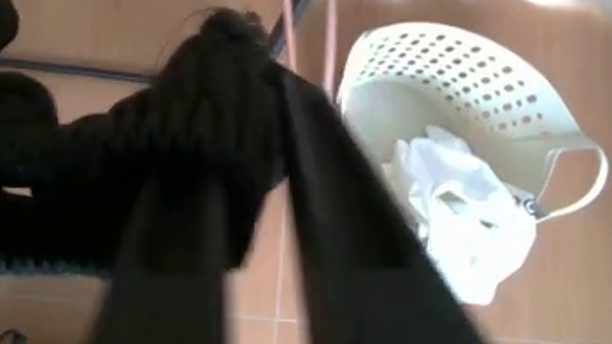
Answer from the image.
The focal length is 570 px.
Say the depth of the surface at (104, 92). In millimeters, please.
1204 millimeters
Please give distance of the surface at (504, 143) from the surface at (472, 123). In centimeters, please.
9.4 centimeters
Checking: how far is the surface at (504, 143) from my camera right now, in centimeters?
120.7 centimeters
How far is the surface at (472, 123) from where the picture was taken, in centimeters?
128.0 centimeters
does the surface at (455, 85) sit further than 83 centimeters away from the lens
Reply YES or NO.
YES
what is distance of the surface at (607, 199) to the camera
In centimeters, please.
146.8 centimeters
